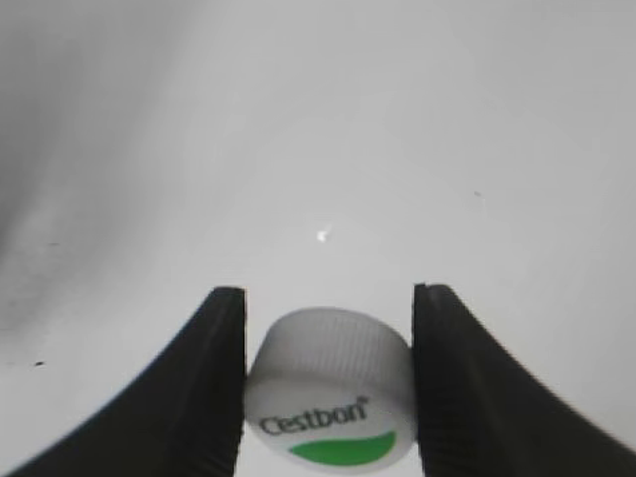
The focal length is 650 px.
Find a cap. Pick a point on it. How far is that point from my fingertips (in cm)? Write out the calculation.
Where the fingertips would meet: at (332, 334), depth ≈ 12.1 cm
Cap: at (332, 389), depth ≈ 10.2 cm
Forward = object depth − fingertip depth = 10.2 − 12.1 = -1.9 cm
Right of the fingertips ≈ 0.0 cm
Down from the fingertips ≈ 0.4 cm
Distance = √(forward² + right² + down²) = √((-1.9)² + 0.0² + 0.4²) = 1.9 cm
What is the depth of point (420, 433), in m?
0.111
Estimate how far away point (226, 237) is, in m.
0.277
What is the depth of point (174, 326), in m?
0.286
